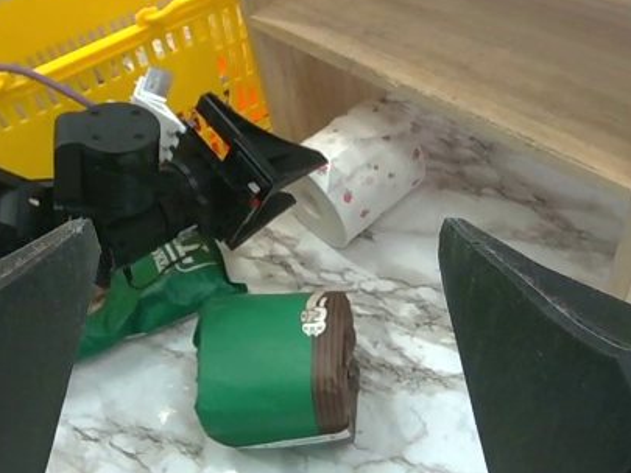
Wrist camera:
Determine whether a 0.14 m forward translation of the gripper moves the fingertips beyond the point level with the roll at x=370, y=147. Answer yes or no.
no

When the roll is moved to the green package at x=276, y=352, is the motion up or down in the image?
down

fingertips to the right of the roll? Answer yes or no.
no

